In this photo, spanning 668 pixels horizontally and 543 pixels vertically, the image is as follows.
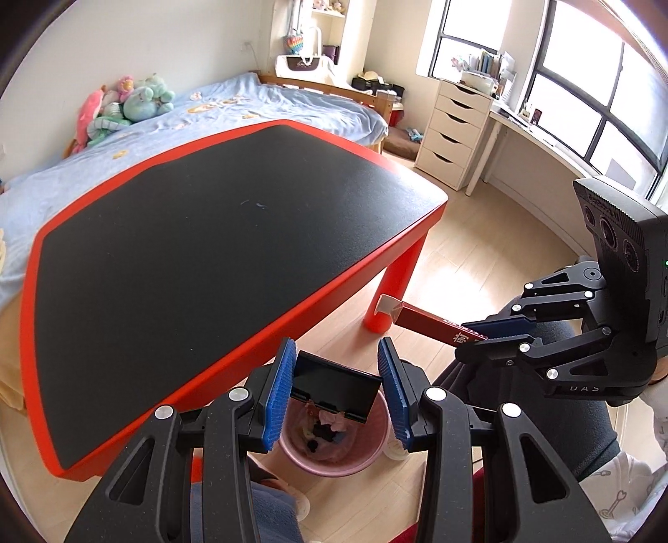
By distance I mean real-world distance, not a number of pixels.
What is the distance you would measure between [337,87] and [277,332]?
1242mm

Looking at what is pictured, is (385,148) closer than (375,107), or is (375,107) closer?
(375,107)

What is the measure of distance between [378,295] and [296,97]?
106.1cm

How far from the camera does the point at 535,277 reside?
106.2 cm

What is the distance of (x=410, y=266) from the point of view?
0.55m

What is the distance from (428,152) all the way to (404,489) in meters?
1.73

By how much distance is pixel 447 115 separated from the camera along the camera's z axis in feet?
3.93

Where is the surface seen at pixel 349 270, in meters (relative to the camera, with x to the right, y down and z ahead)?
(0.013, -0.014, 0.274)

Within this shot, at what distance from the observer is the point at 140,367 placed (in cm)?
17.1

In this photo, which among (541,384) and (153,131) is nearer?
(541,384)

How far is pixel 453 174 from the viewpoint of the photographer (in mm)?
1414

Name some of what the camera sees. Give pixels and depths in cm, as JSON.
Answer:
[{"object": "pink ribbed plastic bin", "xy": [368, 455], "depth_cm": 38.8}]

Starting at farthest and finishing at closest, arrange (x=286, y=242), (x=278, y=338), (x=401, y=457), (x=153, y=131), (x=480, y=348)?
1. (x=153, y=131)
2. (x=401, y=457)
3. (x=286, y=242)
4. (x=278, y=338)
5. (x=480, y=348)

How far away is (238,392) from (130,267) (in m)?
0.27

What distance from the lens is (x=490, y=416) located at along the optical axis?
6.8 centimetres

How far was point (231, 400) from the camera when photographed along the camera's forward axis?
0.07 m

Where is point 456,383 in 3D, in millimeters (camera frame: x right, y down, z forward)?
(156, 131, 291)

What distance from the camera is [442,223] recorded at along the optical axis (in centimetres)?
119.3
